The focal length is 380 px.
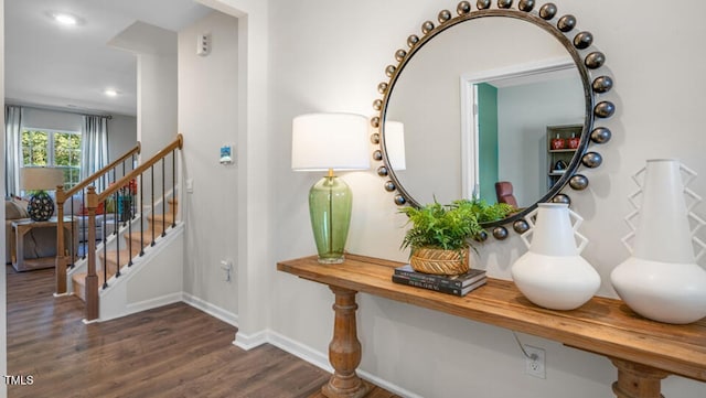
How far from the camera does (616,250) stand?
1282 millimetres

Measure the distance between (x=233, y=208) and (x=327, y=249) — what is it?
1.35 m

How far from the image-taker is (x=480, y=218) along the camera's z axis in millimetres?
1544

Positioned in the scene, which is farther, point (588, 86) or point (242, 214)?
point (242, 214)

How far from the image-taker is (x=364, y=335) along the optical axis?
203cm

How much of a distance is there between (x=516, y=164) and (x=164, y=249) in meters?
3.03

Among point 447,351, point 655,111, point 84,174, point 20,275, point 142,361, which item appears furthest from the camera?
point 84,174

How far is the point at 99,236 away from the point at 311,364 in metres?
5.60

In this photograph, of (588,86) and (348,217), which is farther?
(348,217)

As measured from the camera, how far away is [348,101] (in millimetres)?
2066

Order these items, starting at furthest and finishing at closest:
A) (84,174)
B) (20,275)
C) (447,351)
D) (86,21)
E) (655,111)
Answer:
(84,174) → (20,275) → (86,21) → (447,351) → (655,111)

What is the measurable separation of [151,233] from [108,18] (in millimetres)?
1964

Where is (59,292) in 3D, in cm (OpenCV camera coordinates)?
(-278, 89, 360)

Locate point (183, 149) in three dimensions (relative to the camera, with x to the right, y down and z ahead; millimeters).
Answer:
(-1553, -455, 3496)

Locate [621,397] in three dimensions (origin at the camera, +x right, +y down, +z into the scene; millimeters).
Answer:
(756, 559, 1073)

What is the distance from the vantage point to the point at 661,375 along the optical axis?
39.2 inches

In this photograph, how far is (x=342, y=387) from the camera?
1.84 m

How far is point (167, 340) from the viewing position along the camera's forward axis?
2580 mm

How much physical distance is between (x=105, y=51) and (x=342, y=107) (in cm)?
367

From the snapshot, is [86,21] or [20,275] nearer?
[86,21]

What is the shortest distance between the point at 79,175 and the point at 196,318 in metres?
6.88

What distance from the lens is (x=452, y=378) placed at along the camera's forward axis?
1.68m

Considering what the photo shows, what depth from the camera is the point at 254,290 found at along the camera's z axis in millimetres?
2520
